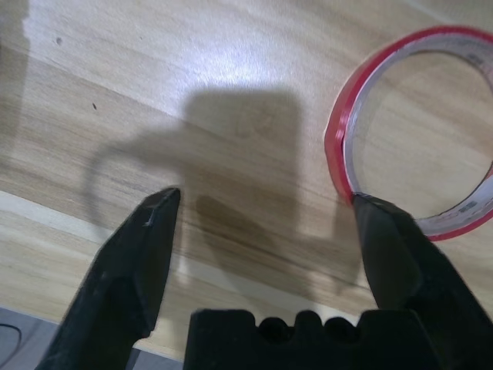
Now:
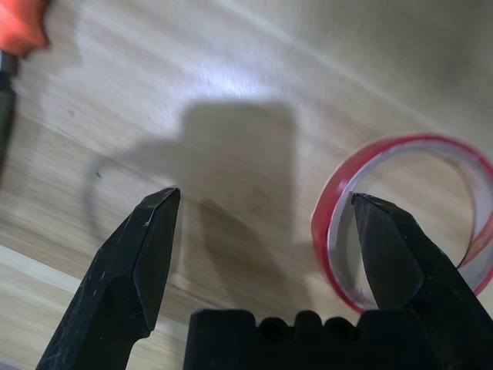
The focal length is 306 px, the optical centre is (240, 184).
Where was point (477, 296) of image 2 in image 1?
out of view
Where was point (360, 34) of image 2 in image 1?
out of view
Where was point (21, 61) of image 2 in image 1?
out of view
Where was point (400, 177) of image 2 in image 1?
[417, 84]
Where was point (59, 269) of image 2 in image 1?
[65, 212]
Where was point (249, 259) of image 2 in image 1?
[261, 185]
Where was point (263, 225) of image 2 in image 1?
[273, 147]
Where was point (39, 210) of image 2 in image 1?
[36, 150]
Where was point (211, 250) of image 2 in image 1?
[221, 179]
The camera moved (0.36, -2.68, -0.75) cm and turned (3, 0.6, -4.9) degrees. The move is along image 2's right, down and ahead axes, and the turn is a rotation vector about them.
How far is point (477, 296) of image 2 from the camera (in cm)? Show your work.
Same point in image 1: out of view, so can't triangulate
Depth by eye ≈ 15.3 cm
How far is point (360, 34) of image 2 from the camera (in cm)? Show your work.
Same point in image 1: out of view, so can't triangulate
Depth by eye ≈ 13.4 cm
